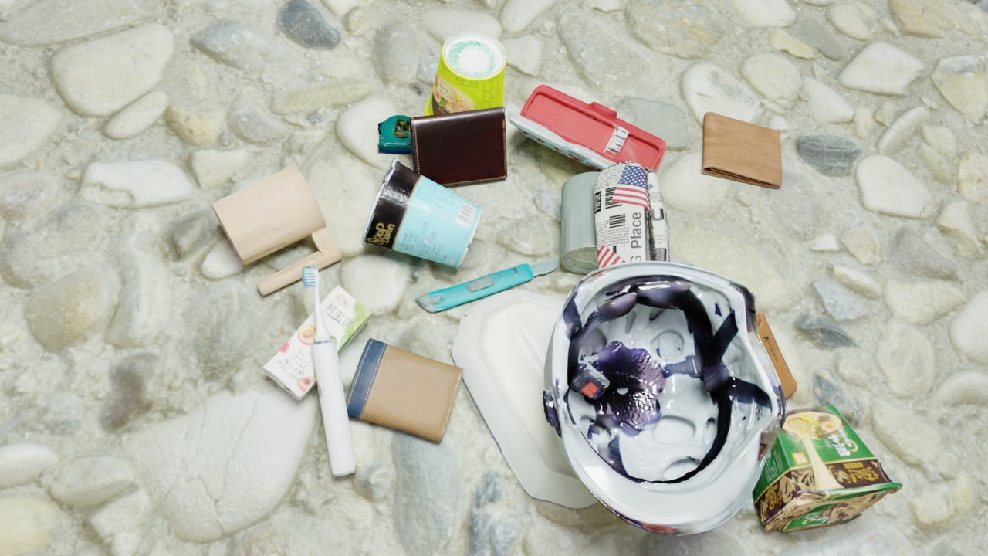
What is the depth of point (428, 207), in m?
0.786
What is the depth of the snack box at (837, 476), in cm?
76.4
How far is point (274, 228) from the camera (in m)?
0.785
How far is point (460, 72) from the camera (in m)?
0.863
